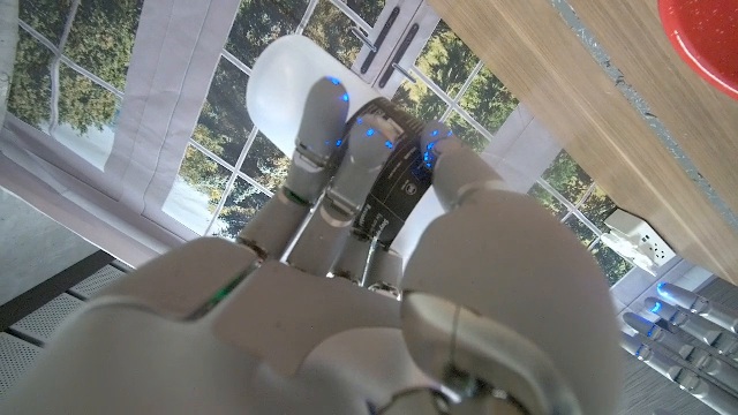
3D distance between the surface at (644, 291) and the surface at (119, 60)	1.361 meters
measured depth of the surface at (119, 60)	0.534 meters
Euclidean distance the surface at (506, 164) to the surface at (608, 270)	0.408 meters
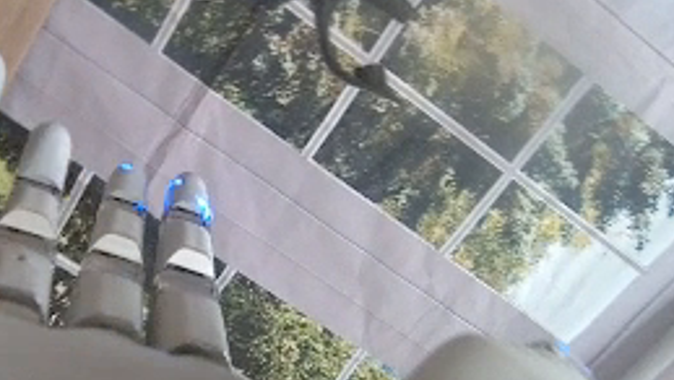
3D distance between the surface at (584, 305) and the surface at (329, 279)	0.303 meters
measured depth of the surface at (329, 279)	0.712 meters
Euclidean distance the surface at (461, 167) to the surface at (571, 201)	0.129 meters
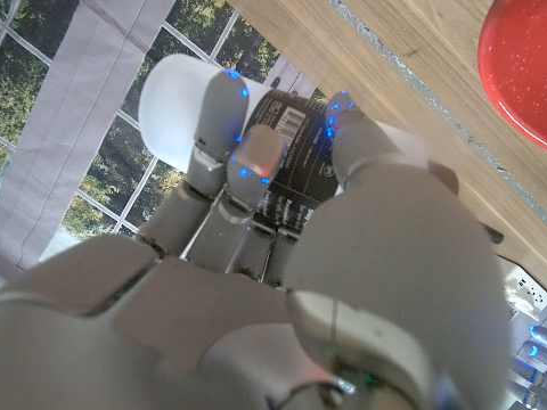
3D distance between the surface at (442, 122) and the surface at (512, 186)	0.131 meters
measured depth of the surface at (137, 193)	0.597 meters
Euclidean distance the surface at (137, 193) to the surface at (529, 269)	0.907 meters
